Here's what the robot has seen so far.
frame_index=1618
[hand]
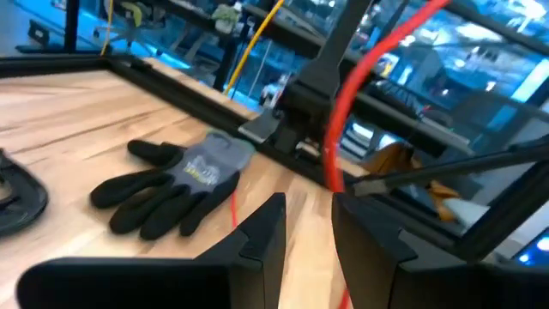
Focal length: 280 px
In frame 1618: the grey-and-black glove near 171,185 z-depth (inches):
11.9
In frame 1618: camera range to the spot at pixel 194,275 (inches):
1.4
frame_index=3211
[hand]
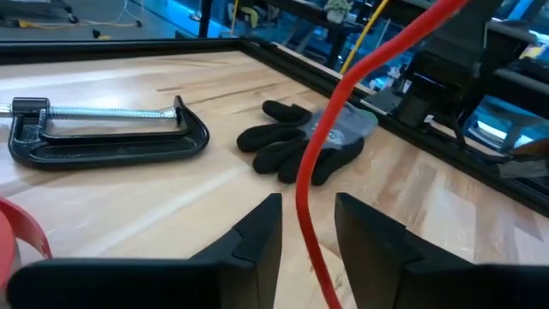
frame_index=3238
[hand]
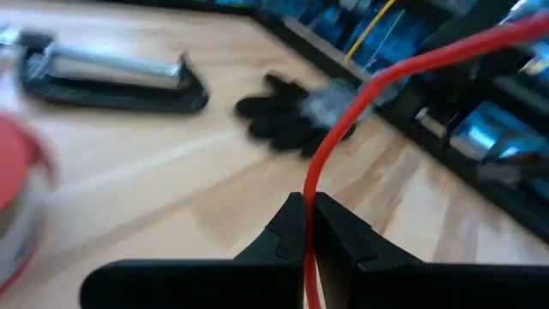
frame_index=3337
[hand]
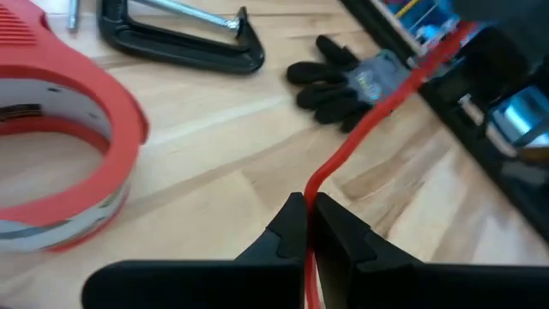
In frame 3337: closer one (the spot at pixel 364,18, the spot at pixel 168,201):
spot at pixel 168,201
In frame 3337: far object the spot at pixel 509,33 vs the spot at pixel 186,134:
spot at pixel 509,33
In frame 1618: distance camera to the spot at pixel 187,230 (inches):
10.7
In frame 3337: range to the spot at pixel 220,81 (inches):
10.4
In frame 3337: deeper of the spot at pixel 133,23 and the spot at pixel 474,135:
spot at pixel 474,135
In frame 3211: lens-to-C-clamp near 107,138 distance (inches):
9.1
